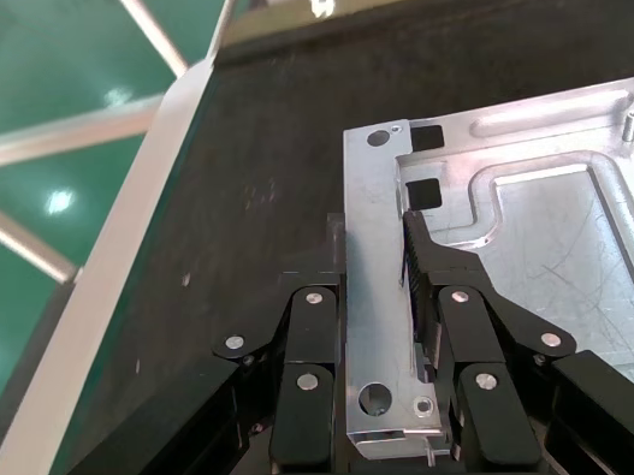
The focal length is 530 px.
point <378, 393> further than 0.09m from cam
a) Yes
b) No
a

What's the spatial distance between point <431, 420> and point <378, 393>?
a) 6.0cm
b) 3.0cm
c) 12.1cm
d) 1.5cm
d

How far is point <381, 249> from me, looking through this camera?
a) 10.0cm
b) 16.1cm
b

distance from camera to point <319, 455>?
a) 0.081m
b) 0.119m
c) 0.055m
a

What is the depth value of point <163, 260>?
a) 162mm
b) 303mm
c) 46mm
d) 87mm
b

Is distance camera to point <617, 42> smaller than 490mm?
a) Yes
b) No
a

